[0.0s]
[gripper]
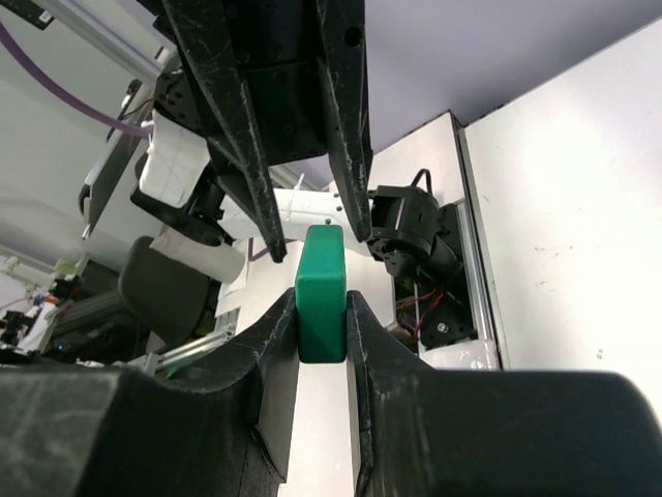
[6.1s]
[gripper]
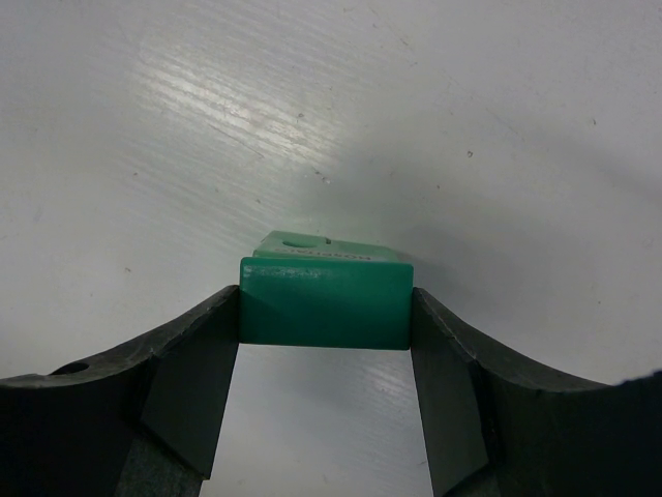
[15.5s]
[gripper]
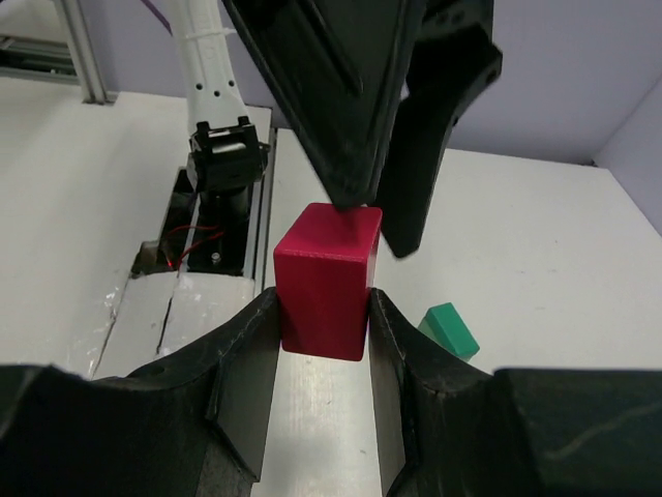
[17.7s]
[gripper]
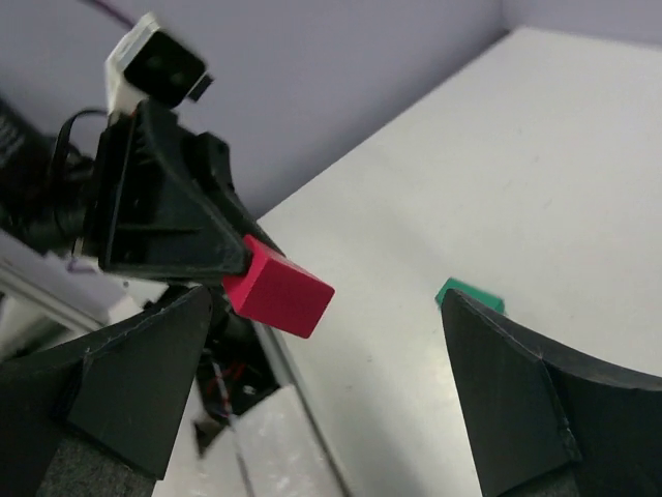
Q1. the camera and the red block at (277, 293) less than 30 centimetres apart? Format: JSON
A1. {"estimate": true}

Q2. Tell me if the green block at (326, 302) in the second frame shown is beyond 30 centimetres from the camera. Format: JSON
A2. {"estimate": false}

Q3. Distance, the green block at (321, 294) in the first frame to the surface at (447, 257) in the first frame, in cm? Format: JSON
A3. {"estimate_cm": 39.0}

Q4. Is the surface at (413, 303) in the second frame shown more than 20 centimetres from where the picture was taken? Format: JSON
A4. {"estimate": false}

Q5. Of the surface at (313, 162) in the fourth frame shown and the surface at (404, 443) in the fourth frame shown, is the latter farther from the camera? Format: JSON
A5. {"estimate": false}

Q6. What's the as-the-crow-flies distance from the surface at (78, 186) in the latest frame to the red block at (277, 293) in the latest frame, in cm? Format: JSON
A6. {"estimate_cm": 16.7}

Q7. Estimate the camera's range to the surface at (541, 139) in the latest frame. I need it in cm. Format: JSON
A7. {"estimate_cm": 58.1}

